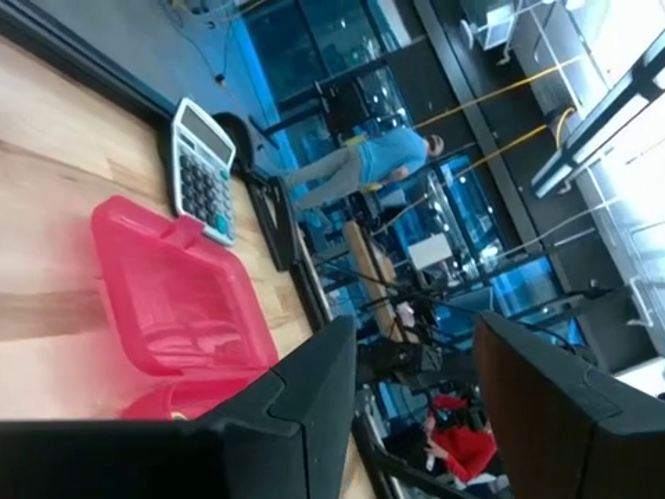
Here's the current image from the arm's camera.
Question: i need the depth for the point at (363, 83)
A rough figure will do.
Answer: 156 in

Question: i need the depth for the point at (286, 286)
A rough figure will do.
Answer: 29 in

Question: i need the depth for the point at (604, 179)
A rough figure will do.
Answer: 145 in

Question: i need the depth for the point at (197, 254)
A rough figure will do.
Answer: 18 in

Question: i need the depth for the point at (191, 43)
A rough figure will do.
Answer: 135 in

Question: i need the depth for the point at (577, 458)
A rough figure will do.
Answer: 2 in

